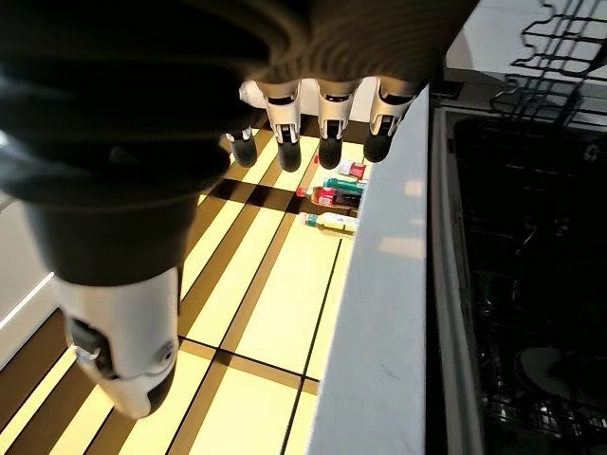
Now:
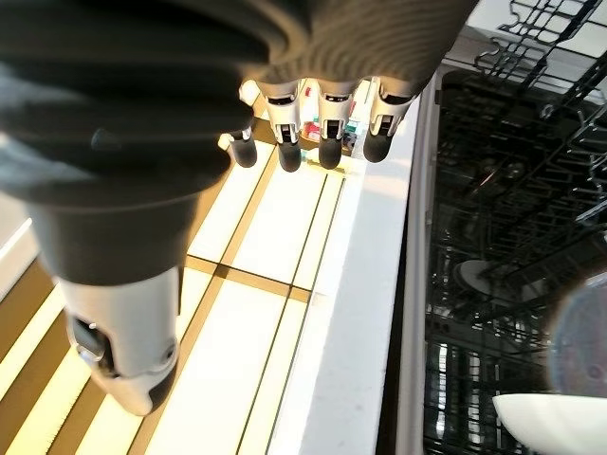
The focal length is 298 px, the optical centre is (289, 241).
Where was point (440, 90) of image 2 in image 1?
[453, 139]
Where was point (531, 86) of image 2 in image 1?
[565, 126]
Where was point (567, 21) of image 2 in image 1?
[596, 46]
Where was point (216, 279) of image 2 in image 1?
[217, 365]
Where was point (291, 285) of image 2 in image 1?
[303, 376]
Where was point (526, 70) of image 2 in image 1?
[556, 107]
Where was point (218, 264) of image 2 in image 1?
[218, 350]
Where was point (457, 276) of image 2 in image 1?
[518, 371]
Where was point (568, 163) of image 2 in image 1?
out of view
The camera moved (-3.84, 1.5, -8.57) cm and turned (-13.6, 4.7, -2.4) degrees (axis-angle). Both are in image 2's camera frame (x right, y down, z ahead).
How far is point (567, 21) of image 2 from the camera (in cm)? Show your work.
Same point in image 1: (596, 46)
Lens distortion: too large to triangulate
Estimated depth ≈ 34.0 cm
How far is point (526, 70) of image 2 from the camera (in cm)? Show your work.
Same point in image 1: (556, 107)
Lens distortion: small
Corrected for the turn = (556, 107) rotated by (13.6, -4.7, 2.4) degrees = (555, 37)
Parallax in y = 37 − 70 = -33 px
Pixels from centre = 37 − 241 = -204 px
Depth = (focal length × move down − pixels from centre × move ahead) / parallax = (298 × 1.5 − (-204) × (-8.57)) / (-33) = (447 − 1748.28) / (-33) = -1301.28 / (-33) = 39.4 cm
